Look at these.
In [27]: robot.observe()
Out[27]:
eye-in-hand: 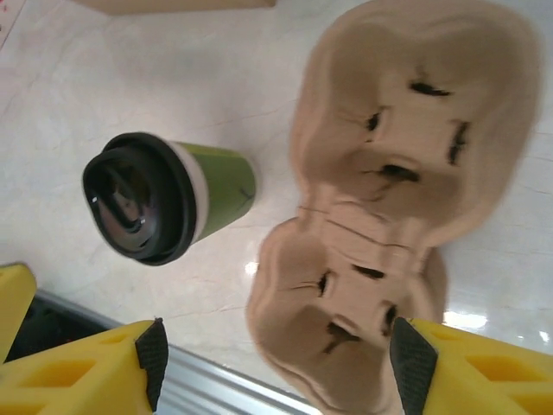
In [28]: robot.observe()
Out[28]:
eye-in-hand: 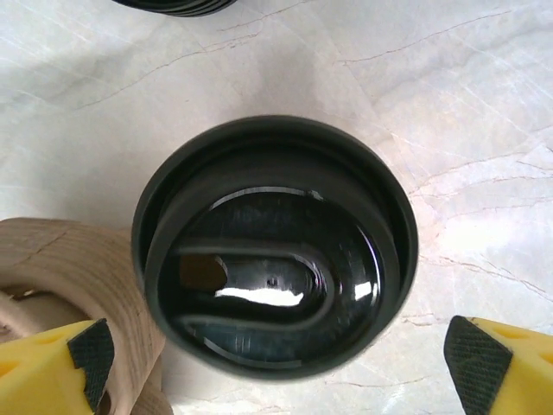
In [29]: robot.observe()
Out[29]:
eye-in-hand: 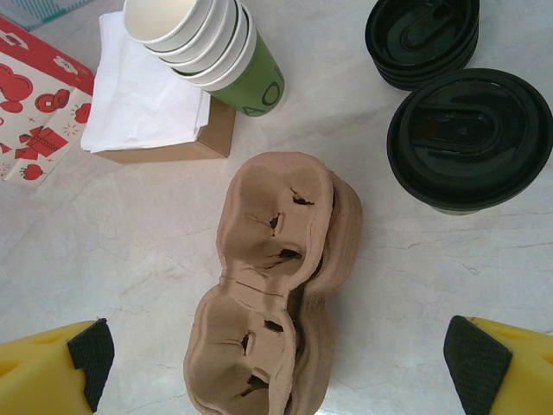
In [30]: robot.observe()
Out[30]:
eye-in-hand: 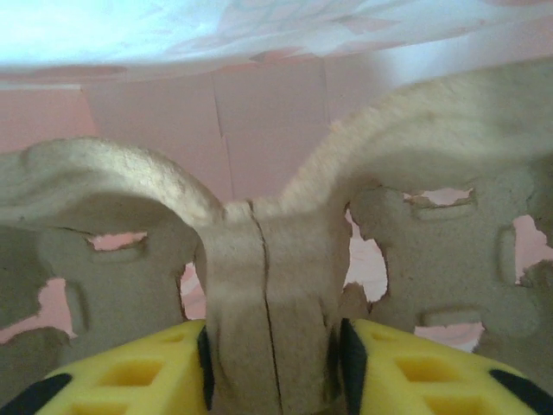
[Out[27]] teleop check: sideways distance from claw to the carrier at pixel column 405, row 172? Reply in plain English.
Roughly 2.9 inches to the right.
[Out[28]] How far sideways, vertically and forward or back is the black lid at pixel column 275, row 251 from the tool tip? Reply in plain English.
To get to the black lid at pixel column 275, row 251: 0.0 inches to the left, 0.9 inches up and 0.3 inches forward.
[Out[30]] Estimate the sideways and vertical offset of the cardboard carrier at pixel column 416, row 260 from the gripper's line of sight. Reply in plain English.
Just 1.5 inches to the right and 0.8 inches up.
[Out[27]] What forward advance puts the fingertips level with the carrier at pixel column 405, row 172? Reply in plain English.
4.4 inches more.
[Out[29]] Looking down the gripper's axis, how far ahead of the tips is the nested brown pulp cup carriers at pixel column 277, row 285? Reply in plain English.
Roughly 5.1 inches ahead of the tips.
